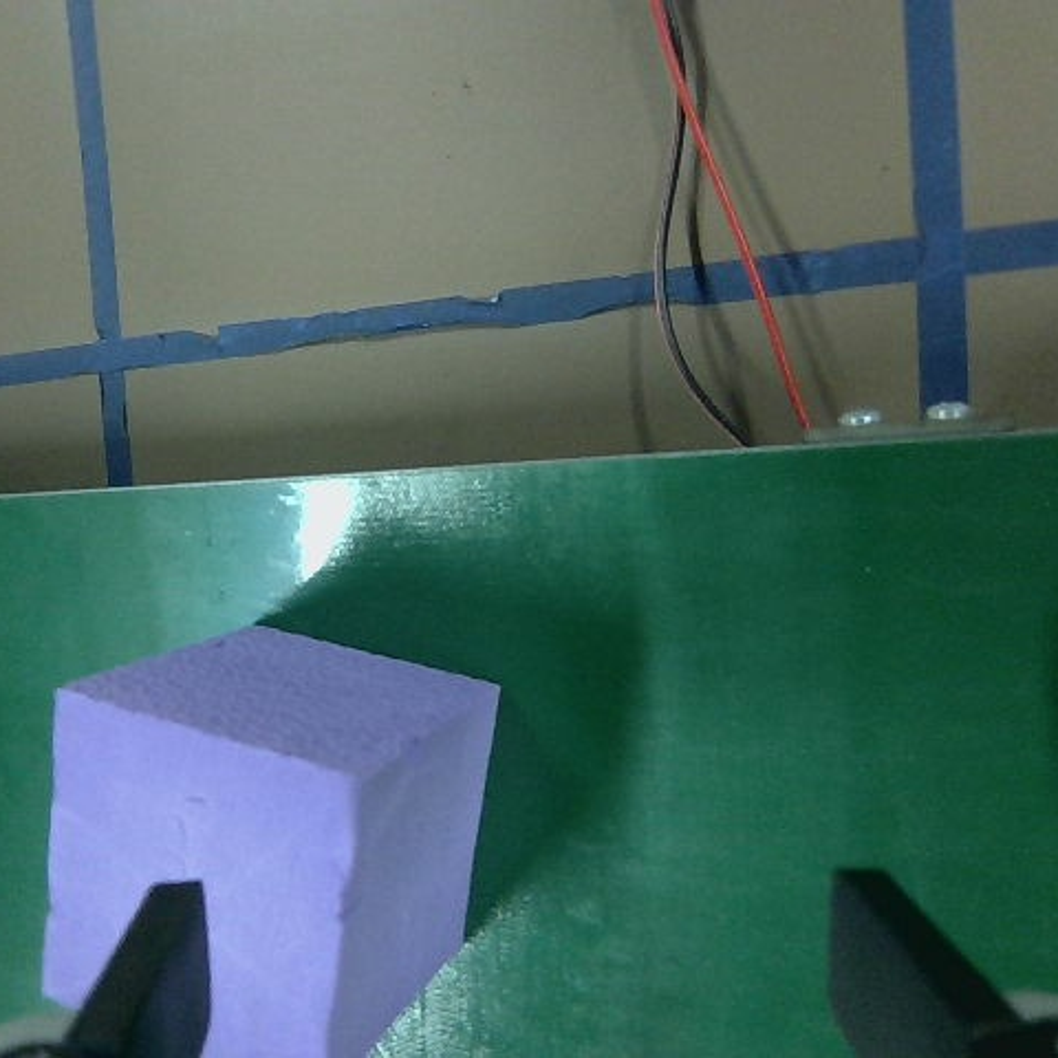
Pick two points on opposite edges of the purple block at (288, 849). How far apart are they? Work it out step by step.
Physical span: about 8.2 cm
Opposite edges: (50, 815), (467, 876)
Span in the image = sqrt((467 - 50)^2 + (876 - 815)^2) = 421 px
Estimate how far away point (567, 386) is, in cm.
26.8
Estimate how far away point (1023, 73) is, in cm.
22.3
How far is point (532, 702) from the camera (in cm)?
20.7
